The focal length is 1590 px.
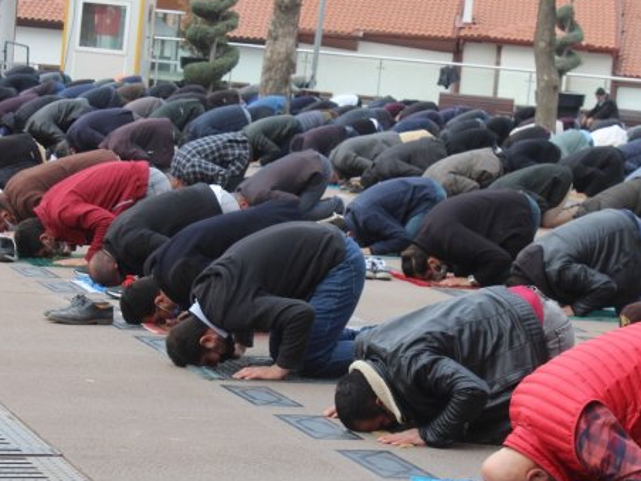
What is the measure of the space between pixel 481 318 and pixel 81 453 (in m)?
1.86

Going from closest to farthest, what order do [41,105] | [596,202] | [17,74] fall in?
[596,202]
[41,105]
[17,74]

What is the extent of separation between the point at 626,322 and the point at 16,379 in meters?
3.91

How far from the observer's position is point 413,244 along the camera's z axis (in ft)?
41.5

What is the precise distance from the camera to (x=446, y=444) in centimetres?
713

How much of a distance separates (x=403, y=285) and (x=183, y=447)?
19.0 ft

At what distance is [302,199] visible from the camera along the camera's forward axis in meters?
14.5

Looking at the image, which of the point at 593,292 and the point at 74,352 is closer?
the point at 74,352

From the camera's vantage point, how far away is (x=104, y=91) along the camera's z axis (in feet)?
72.9

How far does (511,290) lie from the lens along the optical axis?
736 centimetres

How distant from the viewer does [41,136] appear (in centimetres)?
2002

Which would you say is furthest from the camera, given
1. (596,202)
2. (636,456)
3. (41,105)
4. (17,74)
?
(17,74)

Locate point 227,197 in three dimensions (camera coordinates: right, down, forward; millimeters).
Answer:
(-647, -296, 11050)

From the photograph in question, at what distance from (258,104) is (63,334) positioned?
47.8 ft

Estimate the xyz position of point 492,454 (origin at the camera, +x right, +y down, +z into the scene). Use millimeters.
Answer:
(707, 878, 6536)

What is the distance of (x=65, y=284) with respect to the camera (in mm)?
11494

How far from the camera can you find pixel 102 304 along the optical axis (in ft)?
33.1

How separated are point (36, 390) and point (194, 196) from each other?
3149mm

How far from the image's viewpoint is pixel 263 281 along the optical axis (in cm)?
838

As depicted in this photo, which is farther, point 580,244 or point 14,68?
point 14,68

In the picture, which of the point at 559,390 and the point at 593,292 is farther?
the point at 593,292

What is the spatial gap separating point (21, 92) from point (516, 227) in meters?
13.5

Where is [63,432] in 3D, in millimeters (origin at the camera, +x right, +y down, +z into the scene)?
(-1134, 843, 7018)
